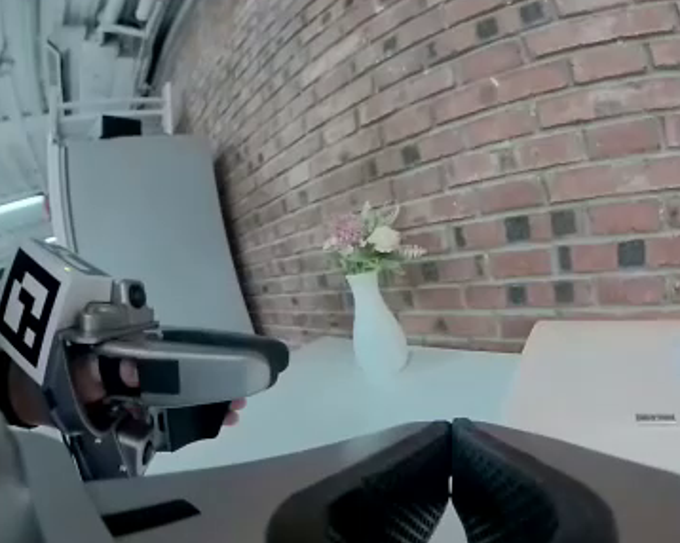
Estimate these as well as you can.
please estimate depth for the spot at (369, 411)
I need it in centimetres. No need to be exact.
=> Approximately 45 cm.
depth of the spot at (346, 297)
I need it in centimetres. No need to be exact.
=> It's roughly 79 cm from the lens.
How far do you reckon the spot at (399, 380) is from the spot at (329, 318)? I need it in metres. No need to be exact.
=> It's about 0.40 m.
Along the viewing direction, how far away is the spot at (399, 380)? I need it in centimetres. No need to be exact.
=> The camera is 52 cm from the spot at (399, 380).
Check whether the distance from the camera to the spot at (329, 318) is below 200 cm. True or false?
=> true
